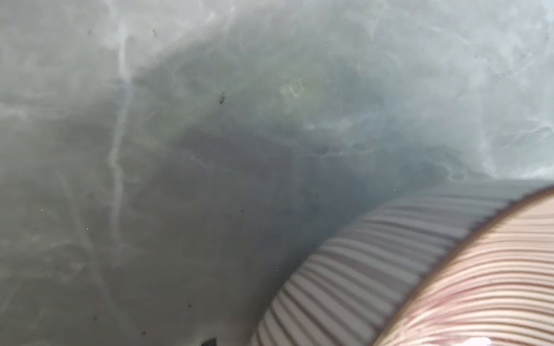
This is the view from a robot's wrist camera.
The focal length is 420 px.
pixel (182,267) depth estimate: 0.114 m.
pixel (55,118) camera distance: 0.095 m.
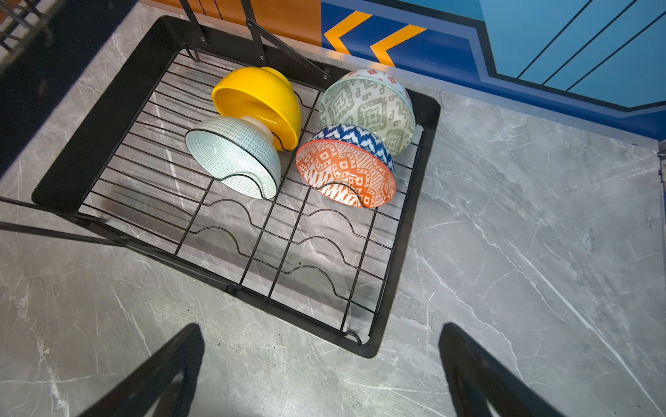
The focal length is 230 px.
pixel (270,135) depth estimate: 0.277 m.
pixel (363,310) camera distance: 0.289 m.
